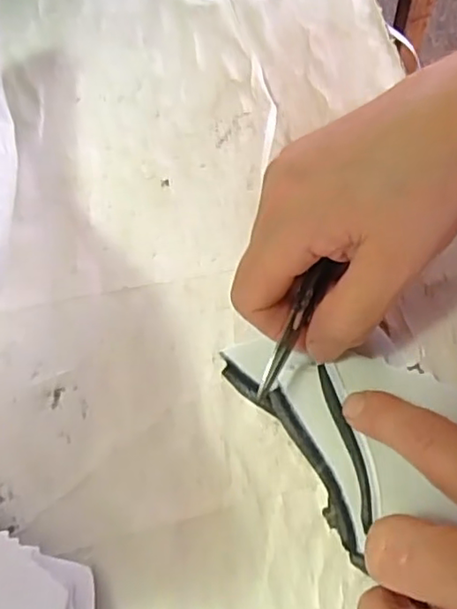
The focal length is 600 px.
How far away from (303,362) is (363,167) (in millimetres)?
98

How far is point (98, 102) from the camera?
34.1 cm

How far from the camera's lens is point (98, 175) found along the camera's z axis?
323 millimetres

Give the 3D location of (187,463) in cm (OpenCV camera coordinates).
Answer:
(-1.6, 6.6, 26.7)

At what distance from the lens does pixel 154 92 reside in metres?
0.340

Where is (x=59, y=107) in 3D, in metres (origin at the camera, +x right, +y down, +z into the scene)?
(-0.094, -0.112, 0.340)

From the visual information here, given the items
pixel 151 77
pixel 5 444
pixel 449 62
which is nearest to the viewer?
pixel 449 62

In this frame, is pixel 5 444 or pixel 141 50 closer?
pixel 5 444

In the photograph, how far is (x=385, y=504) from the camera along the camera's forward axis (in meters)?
0.244

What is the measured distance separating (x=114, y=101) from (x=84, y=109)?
17mm

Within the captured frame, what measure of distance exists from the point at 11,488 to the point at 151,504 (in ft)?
0.194

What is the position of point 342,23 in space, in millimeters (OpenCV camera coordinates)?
(71, -175, 353)

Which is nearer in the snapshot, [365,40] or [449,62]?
[449,62]

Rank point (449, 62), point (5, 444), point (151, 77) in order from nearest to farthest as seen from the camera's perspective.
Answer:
1. point (449, 62)
2. point (5, 444)
3. point (151, 77)

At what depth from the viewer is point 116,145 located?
1.087ft

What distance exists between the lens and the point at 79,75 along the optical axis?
0.347 meters

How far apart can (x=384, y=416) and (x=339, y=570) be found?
67 millimetres

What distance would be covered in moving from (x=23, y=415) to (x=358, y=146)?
184 mm

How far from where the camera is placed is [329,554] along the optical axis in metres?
0.250

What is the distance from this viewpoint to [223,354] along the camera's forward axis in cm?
28.2

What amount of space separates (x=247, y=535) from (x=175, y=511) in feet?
0.101

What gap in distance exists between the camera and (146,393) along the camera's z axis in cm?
27.9

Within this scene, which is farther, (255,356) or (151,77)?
(151,77)
